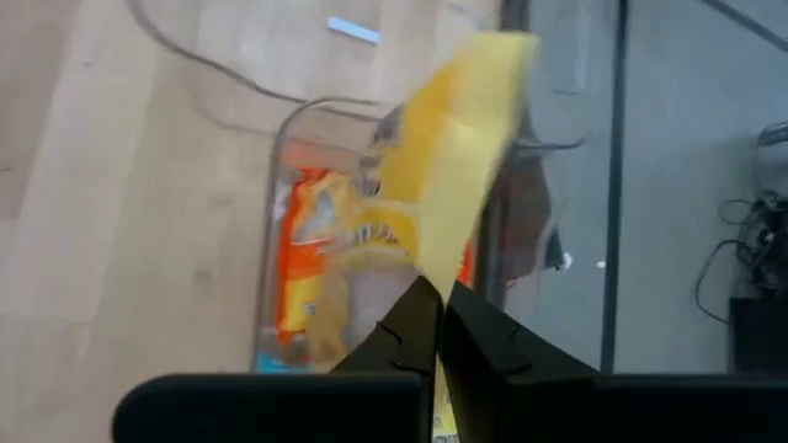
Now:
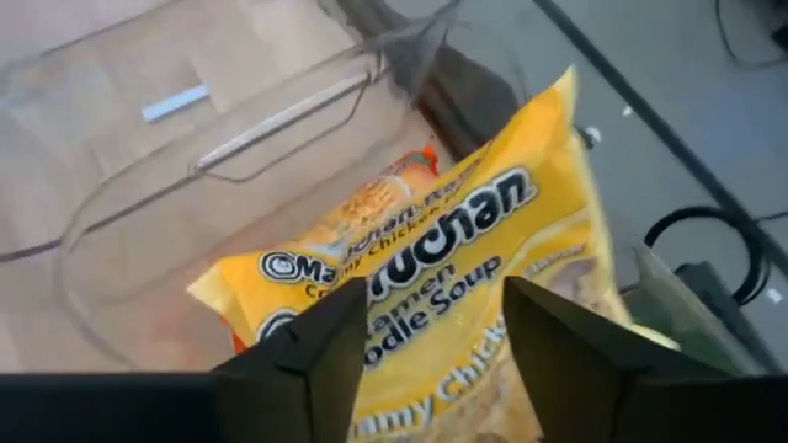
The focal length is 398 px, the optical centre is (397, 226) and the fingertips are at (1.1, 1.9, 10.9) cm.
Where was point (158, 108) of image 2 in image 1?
[339, 24]
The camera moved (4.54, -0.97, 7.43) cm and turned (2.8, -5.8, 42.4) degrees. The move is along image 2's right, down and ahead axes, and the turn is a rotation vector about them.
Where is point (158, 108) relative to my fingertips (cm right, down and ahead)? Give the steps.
Match in image 1: (339, 24)
Lens distortion: small
Without the rotation = (339, 24) rotated by (-2.8, 5.8, -42.4) degrees = (268, 124)
Shift in x = 268 - 158 = 110 px
Pixels from centre = 268 - 397 = -129 px
Depth = (focal length * move right - pixels from centre * move ahead) / shift = (398 * 4.54 - (-129) * 7.43) / 110 = (1806.92 - (-958.47)) / 110 = 2765.39 / 110 = 25.1 cm
Right of the camera ~ -15.2 cm
Down from the camera ~ -7.5 cm
Offset = (right, down, depth) - fingertips = (-15.2, -7.5, 25.1) - (1.1, 1.9, 10.9) = (-16.3, -9.4, 14.2) cm
Would closing now pinch that exact spot? no
